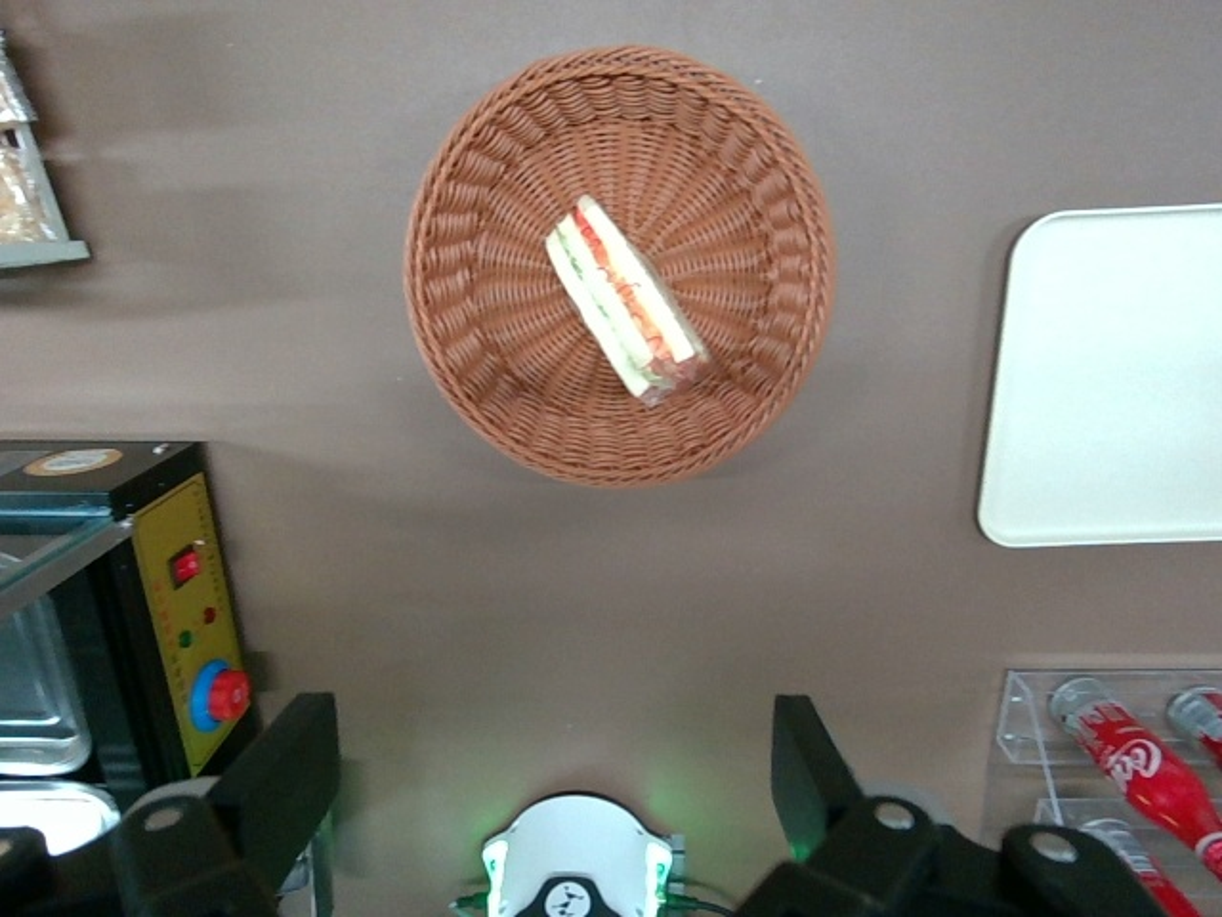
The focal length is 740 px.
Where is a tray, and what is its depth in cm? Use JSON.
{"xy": [1117, 371], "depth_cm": 57.1}
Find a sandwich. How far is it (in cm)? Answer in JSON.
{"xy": [627, 304], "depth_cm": 46.1}
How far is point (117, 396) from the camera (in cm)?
59.6
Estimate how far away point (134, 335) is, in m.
0.579
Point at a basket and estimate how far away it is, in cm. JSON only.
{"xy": [478, 363], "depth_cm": 55.5}
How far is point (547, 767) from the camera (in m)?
0.712
